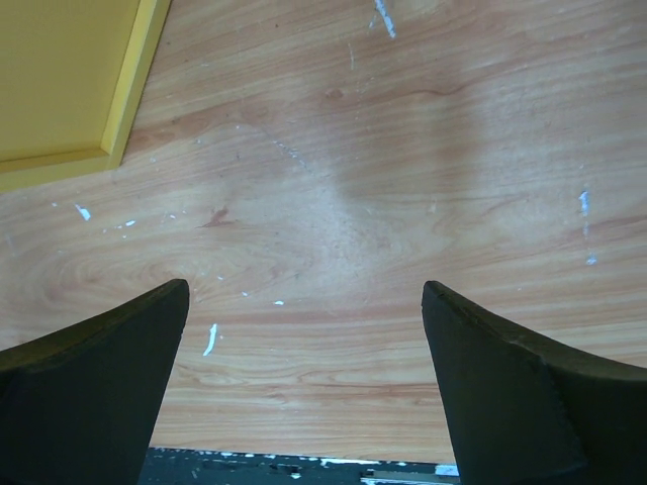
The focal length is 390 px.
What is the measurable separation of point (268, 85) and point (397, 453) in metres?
0.269

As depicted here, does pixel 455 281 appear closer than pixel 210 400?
Yes

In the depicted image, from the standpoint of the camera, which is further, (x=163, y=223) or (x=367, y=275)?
(x=163, y=223)

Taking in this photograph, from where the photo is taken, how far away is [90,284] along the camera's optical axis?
0.320 metres

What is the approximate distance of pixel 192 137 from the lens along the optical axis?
0.829ft

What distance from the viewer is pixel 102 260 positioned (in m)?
0.308

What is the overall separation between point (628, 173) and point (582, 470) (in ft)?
0.603

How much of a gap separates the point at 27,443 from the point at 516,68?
0.747 ft

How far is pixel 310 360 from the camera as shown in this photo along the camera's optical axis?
0.283 m

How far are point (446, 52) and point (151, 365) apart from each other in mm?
194

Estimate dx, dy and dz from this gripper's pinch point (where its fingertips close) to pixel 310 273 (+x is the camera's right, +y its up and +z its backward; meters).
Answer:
(0.000, -0.003, -0.111)

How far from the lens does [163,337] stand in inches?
5.05

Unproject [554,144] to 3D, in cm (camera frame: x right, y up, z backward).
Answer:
(11.9, 4.8, -19.8)

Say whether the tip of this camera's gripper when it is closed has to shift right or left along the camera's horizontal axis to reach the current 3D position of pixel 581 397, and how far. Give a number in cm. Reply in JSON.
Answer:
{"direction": "right", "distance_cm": 4.6}

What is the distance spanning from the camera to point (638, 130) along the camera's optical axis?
0.187 meters

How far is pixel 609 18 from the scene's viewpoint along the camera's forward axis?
0.176 m

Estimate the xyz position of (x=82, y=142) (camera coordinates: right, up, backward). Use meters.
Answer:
(-0.147, 0.060, -0.240)

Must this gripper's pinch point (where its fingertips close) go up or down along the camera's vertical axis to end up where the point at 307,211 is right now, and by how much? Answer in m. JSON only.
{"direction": "up", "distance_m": 0.037}

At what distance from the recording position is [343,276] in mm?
254

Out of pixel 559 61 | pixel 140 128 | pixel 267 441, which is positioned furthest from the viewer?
pixel 267 441

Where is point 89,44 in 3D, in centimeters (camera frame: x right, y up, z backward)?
(-12.2, 10.3, -20.5)

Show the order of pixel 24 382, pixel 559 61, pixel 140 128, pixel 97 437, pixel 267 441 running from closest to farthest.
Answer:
pixel 24 382 → pixel 97 437 → pixel 559 61 → pixel 140 128 → pixel 267 441

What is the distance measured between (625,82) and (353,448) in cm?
28.5

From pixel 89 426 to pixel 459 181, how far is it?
0.196m

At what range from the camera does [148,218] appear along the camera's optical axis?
28.3 cm

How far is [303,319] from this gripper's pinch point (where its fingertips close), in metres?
0.129

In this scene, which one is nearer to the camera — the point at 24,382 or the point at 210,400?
the point at 24,382
